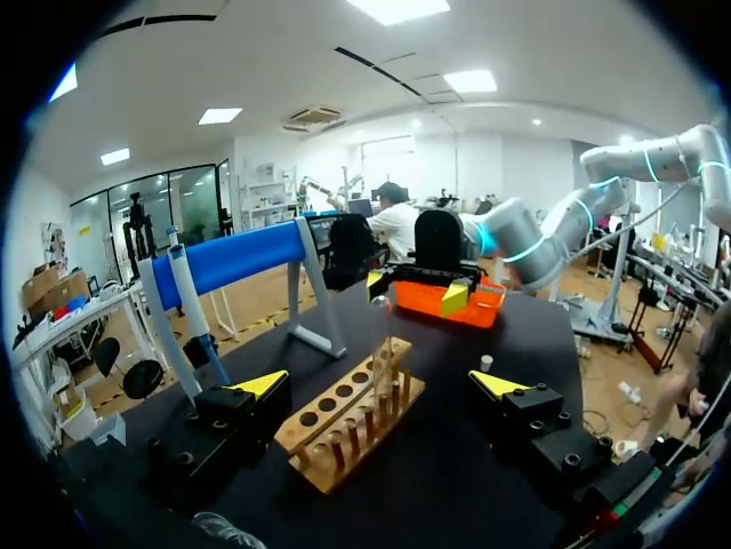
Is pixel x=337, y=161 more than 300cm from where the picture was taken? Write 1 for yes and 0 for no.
1
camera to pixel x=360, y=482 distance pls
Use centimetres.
about 22.8cm
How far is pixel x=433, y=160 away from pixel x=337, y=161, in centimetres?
about 244.0cm
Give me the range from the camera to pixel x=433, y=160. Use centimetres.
about 494.8cm
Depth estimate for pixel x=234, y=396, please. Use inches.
about 2.6in
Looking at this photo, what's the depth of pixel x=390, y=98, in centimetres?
about 294.2cm
